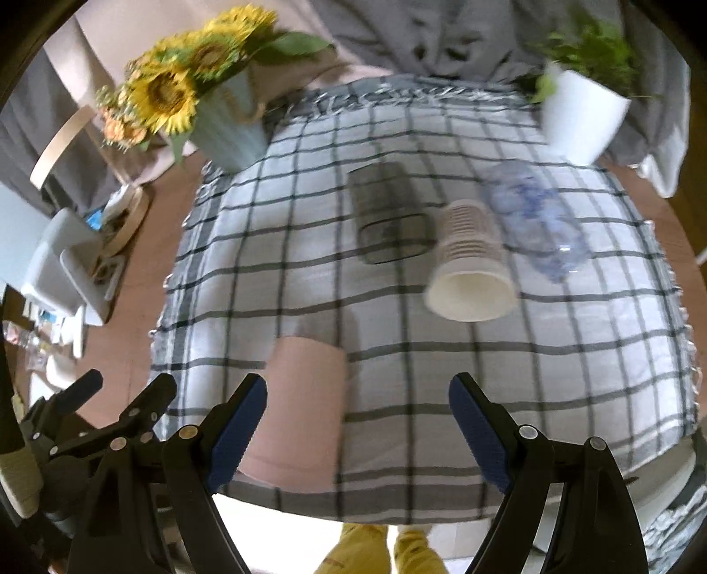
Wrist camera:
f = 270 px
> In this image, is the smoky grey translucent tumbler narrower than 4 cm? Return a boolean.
False
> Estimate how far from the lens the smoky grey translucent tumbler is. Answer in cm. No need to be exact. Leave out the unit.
29
